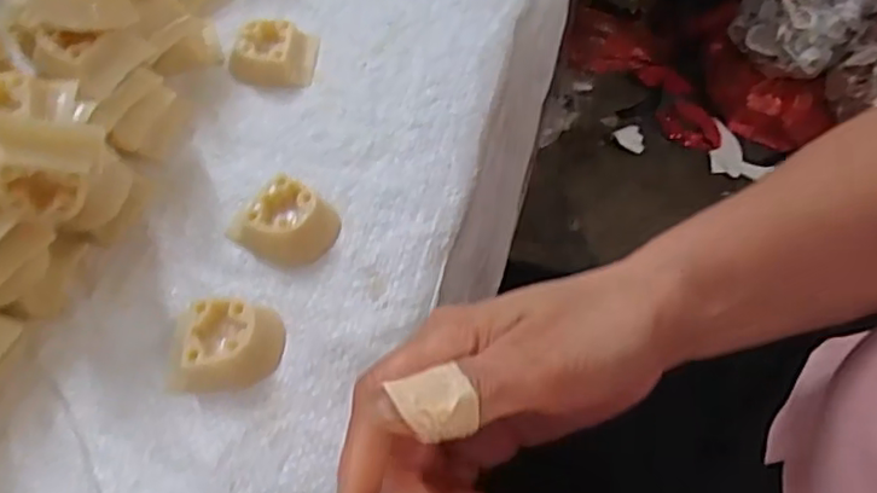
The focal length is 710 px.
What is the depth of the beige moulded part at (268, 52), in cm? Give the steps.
Edge pixels: (231, 52), (318, 51)
Real span: about 4.6 cm
Span in pixels = sqrt((318 - 231)^2 + (52 - 51)^2) = 87 px
Distance = focal length * real span / span in pixels = 710 * 4.6 / 87 = 37.5 cm
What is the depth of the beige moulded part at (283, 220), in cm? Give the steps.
Edge pixels: (251, 199), (327, 250)
Real span: about 4.1 cm
Span in pixels = sqrt((327 - 251)^2 + (250 - 199)^2) = 92 px
Distance = focal length * real span / span in pixels = 710 * 4.1 / 92 = 31.6 cm
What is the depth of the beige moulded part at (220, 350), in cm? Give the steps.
Edge pixels: (178, 343), (286, 343)
Real span: about 4.4 cm
Span in pixels = 286 - 178 = 108 px
Distance = focal length * real span / span in pixels = 710 * 4.4 / 108 = 28.9 cm
